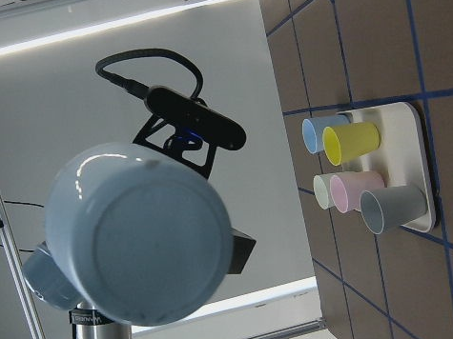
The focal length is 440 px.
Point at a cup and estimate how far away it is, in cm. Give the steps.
Position in the image: (390, 207)
Endpoints: (391, 187), (396, 225)
Size in the image = sqrt((396 - 391)^2 + (225 - 187)^2) = 38 px
Actual size: about 6.4 cm
Depth = focal length * actual size / size in the image = 440 * 6.4 / 38 = 74.1 cm
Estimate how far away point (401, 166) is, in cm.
77.9
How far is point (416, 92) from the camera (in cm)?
68.7
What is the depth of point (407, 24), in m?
0.667
